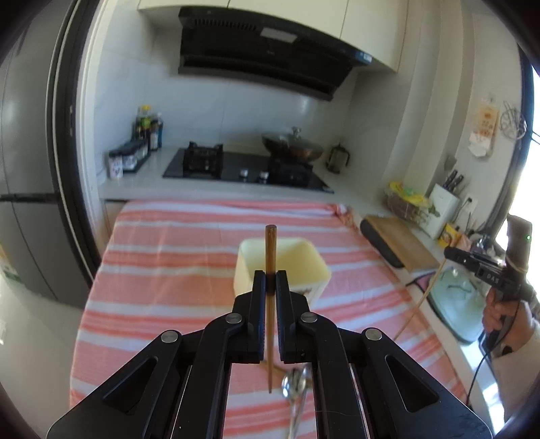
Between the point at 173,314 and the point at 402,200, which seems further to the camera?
the point at 402,200

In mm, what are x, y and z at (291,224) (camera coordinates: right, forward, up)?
(81, 725, -3)

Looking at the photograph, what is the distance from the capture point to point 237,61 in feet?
2.591

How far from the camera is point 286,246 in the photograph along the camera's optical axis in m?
0.447

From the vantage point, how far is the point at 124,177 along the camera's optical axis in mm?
655

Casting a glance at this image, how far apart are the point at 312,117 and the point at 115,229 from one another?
1.198 metres

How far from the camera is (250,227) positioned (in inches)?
25.98

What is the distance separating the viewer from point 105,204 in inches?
24.07

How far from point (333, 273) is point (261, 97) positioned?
101.4cm

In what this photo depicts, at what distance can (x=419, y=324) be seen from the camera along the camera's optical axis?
423 mm

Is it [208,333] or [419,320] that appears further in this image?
[419,320]

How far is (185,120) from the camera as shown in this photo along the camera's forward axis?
1007 mm

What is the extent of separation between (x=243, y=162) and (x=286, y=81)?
1.698 feet

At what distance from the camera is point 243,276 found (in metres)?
0.366

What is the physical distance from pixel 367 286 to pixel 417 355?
260mm

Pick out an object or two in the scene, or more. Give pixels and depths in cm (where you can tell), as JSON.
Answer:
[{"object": "silver spoon", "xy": [294, 388], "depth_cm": 27.4}, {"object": "black hood", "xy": [267, 57], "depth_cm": 78.6}, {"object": "tablecloth", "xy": [176, 270], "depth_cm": 44.7}, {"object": "black hob", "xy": [243, 169]}]

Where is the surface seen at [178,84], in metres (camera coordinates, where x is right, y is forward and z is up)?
(-0.492, 0.879, 0.758)

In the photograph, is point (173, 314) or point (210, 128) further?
point (210, 128)
